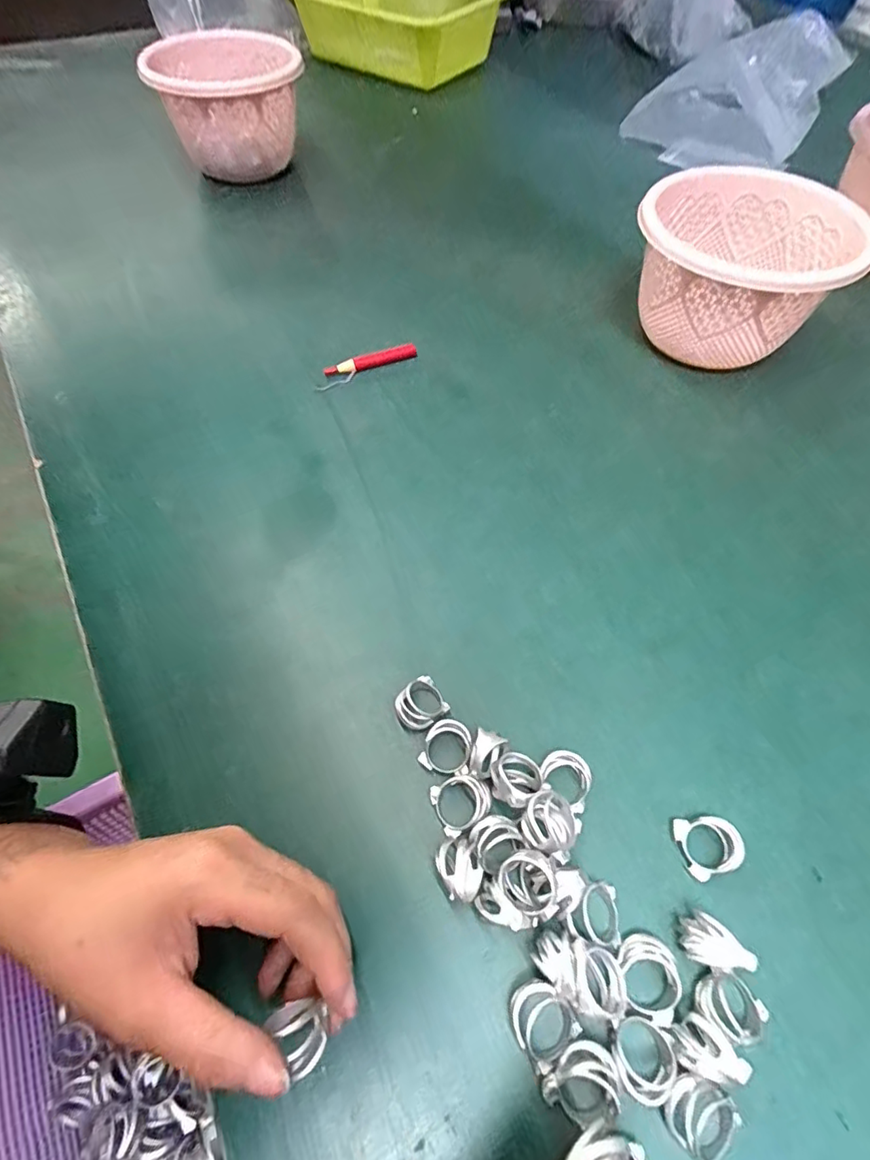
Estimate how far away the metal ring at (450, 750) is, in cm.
24.9
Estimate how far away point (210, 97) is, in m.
0.50
